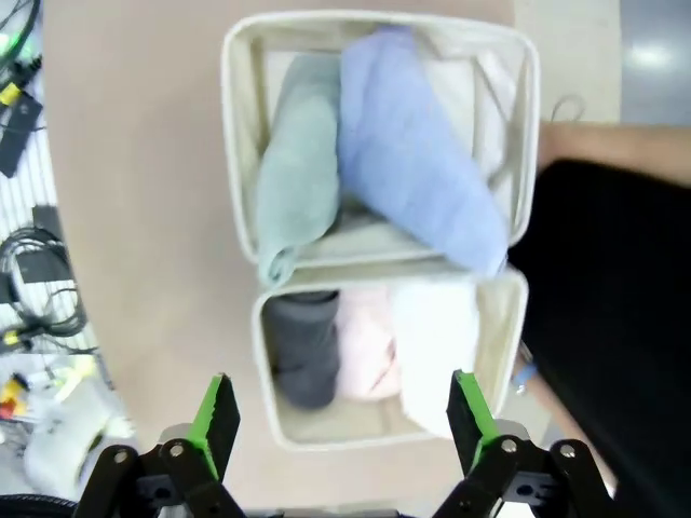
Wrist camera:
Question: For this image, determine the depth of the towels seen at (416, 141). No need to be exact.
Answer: 33 centimeters.

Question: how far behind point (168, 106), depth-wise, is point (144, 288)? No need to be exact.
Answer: 8 centimeters.

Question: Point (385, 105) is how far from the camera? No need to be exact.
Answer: 33 centimeters.

